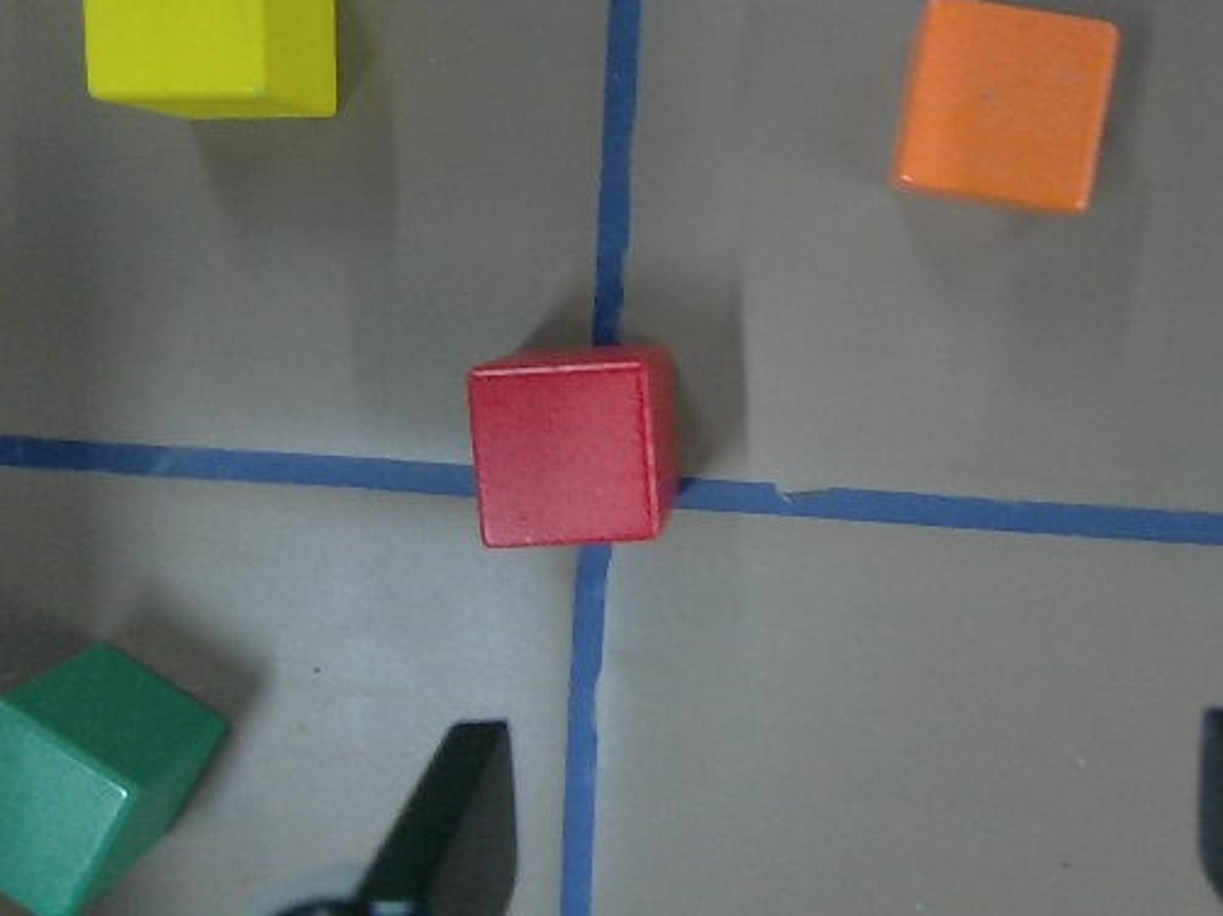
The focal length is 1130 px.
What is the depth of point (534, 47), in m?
0.341
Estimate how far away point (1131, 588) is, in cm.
34.7
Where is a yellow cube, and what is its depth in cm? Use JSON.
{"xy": [210, 25], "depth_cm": 29.4}
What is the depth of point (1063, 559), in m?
0.347
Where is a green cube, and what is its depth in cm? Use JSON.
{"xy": [96, 751], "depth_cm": 31.5}
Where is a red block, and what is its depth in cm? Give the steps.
Location: (573, 427)
Endpoints: (568, 351), (580, 541)
Apparent size = √((580 − 568)² + (541 − 351)²) = 190 px
Physical size ≈ 5.1 cm
Distance = focal length × physical size / apparent size = 1130 × 5.1 / 190 = 30.3 cm
